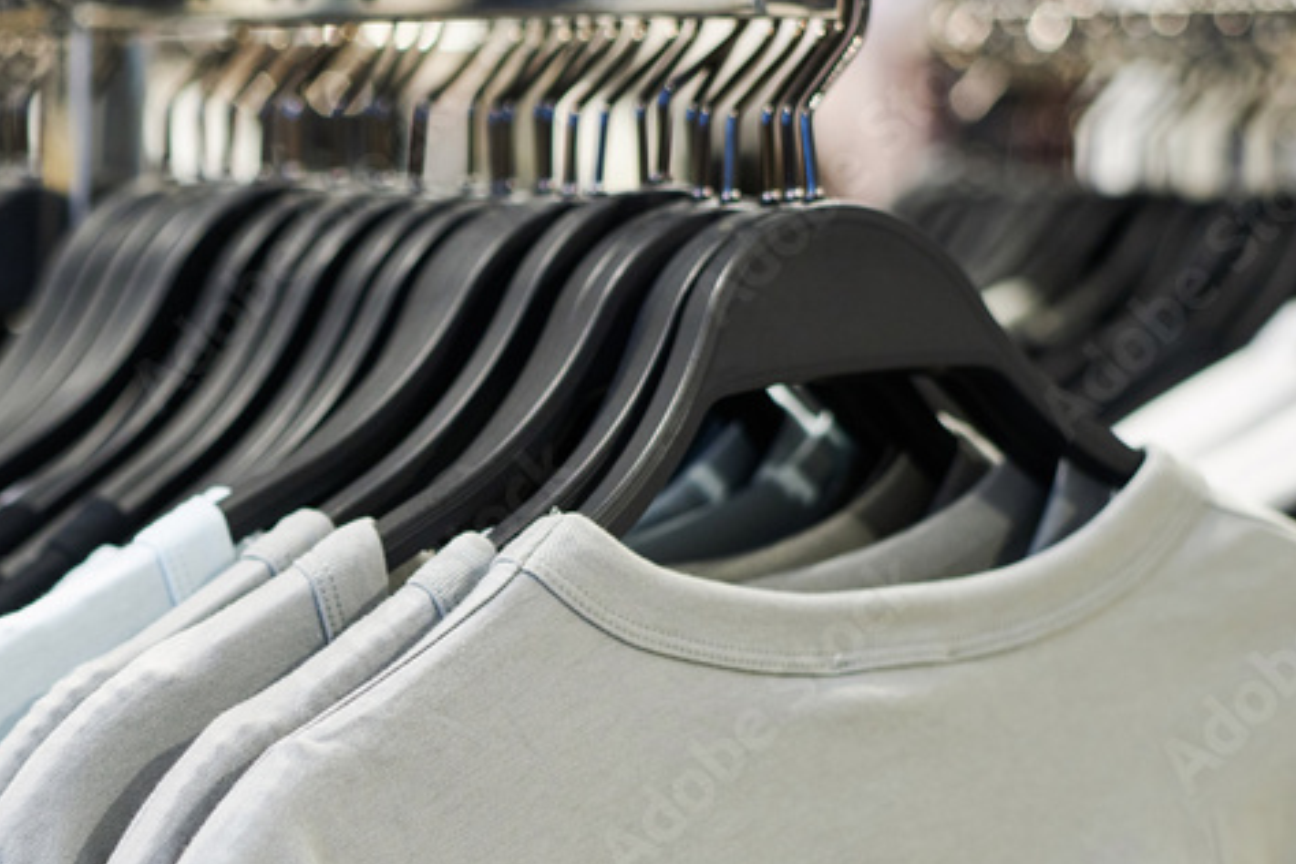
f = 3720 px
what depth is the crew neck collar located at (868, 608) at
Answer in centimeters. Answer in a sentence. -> The range from the camera to the crew neck collar located at (868, 608) is 103 cm.
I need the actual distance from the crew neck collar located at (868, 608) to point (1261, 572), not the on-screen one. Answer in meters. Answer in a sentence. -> From the crew neck collar located at (868, 608) to point (1261, 572) it is 0.14 m.
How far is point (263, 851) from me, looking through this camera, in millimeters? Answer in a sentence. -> Seen from the camera, point (263, 851) lies at a depth of 936 mm.
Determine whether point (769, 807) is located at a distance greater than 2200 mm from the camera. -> No
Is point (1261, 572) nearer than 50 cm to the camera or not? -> No
